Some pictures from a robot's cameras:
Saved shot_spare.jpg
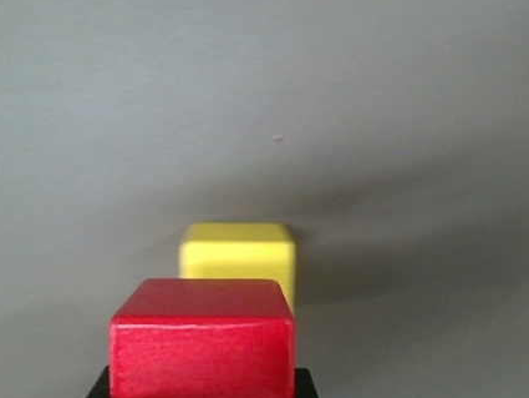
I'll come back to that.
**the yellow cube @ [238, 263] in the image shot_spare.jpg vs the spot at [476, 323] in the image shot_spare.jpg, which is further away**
the spot at [476, 323] in the image shot_spare.jpg

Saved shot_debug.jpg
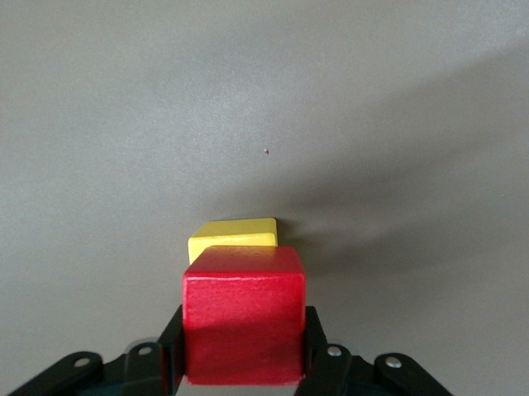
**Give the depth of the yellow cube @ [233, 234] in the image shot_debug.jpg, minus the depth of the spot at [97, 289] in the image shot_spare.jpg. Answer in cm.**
-7.5 cm

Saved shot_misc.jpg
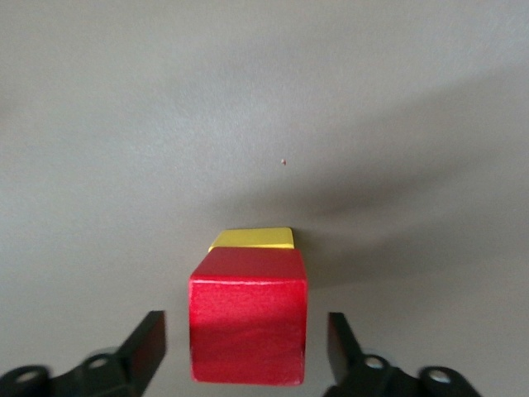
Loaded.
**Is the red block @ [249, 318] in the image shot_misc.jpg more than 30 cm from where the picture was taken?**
no

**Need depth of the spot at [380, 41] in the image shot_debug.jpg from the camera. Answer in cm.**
roughly 20.6 cm

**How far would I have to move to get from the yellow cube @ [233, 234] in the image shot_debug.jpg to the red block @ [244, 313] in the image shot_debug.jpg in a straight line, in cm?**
roughly 6.4 cm

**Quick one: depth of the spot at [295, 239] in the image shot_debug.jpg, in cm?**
roughly 22.6 cm

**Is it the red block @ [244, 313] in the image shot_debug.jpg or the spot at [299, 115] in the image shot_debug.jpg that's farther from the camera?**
the spot at [299, 115] in the image shot_debug.jpg

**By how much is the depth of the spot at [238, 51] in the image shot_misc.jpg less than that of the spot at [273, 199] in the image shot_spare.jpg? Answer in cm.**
5.2 cm

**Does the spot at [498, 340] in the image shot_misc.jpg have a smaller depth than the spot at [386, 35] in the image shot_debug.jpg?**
no

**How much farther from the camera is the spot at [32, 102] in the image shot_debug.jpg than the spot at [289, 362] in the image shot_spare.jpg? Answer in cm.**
8.3 cm

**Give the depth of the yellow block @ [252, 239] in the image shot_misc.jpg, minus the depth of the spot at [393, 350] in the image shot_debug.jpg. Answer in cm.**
-3.4 cm

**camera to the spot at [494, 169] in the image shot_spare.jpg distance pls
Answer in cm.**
roughly 27.3 cm

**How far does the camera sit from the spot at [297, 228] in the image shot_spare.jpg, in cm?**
roughly 26.9 cm

